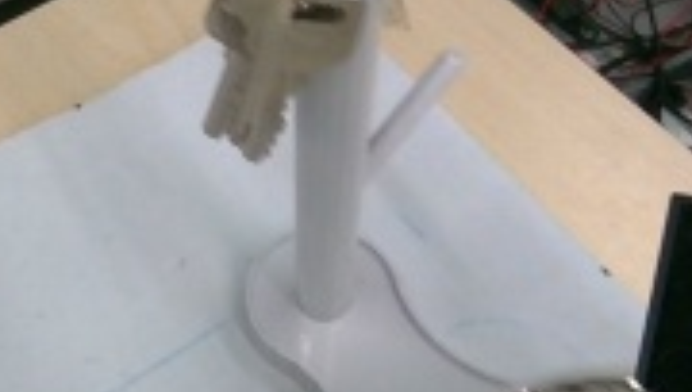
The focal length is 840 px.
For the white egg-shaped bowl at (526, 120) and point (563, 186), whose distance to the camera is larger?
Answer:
not in view
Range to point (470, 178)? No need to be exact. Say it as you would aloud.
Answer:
three hundred sixty-nine millimetres
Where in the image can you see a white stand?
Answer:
(336, 121)
